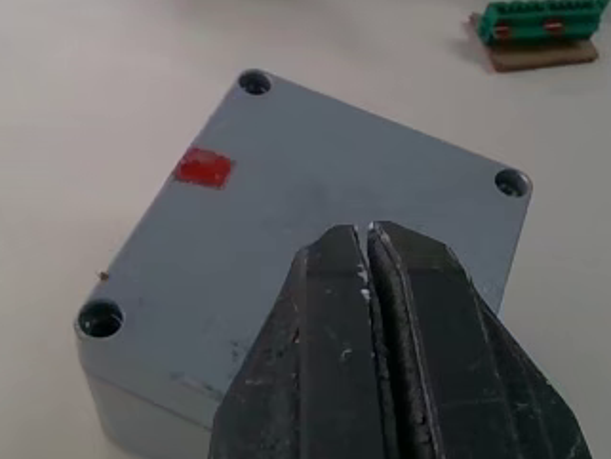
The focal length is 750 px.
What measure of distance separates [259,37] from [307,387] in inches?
8.62

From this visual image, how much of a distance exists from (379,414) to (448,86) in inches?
8.68

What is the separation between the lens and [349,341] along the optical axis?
2.73 inches

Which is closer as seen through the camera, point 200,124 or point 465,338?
point 465,338

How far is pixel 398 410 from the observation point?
66mm

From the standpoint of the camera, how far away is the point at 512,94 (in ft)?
0.896

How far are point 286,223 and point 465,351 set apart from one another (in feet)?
0.297

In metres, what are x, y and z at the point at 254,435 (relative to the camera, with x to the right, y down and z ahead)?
(-0.004, 0.017, 0.064)

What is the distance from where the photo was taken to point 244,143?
0.542 feet

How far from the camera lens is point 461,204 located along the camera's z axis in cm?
16.4

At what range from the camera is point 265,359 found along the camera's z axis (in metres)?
0.072

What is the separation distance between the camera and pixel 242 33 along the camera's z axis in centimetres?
26.7

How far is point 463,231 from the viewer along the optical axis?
0.160m

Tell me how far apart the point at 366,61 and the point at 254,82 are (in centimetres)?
10.3

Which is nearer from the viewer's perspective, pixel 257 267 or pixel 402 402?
pixel 402 402

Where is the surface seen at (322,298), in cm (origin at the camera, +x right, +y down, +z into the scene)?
(0.2, 0.7, 7.4)

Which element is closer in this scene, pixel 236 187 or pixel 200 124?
pixel 236 187
